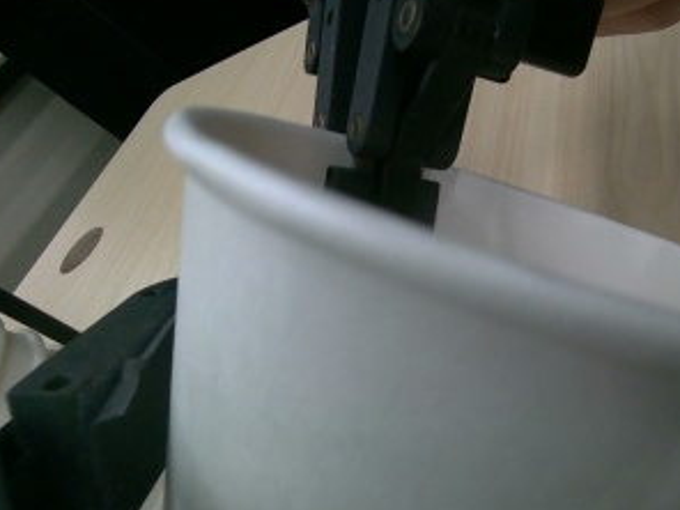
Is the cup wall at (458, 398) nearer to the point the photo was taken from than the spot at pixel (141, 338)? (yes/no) Yes.
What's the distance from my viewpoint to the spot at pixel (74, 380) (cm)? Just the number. 6
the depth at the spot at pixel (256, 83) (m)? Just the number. 0.46
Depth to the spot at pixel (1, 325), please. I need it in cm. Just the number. 17
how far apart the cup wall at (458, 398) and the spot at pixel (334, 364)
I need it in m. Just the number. 0.01
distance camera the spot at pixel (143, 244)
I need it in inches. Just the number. 15
